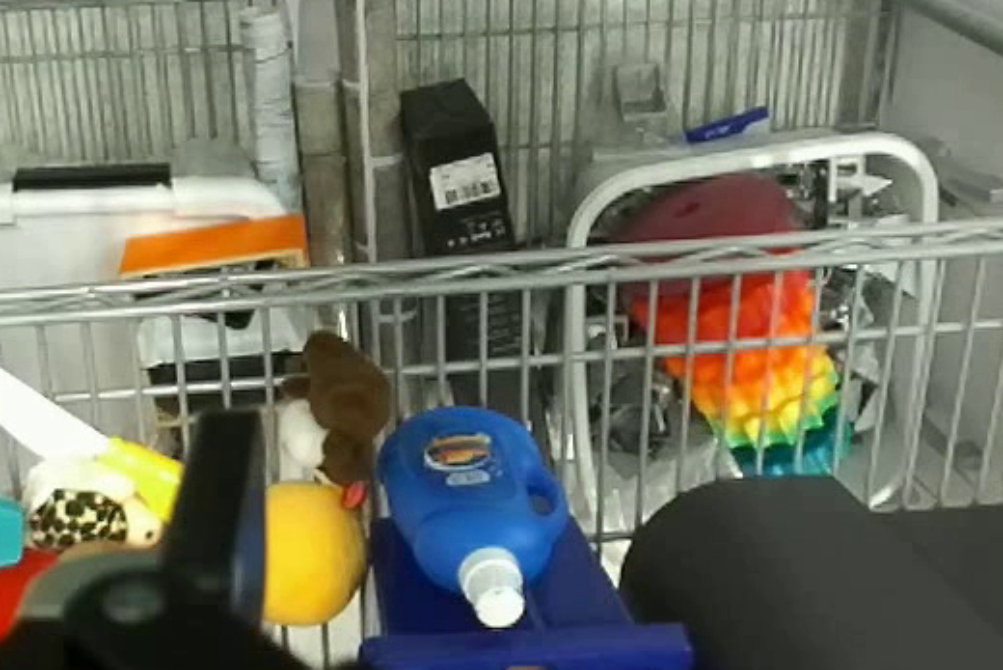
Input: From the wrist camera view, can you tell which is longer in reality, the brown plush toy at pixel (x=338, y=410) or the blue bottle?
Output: the blue bottle
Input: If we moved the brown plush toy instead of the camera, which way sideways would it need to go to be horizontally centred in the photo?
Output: right
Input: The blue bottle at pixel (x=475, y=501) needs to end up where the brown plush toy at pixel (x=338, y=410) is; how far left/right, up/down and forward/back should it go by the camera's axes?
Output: left by 2.3 in, up by 1.4 in, forward by 1.0 in
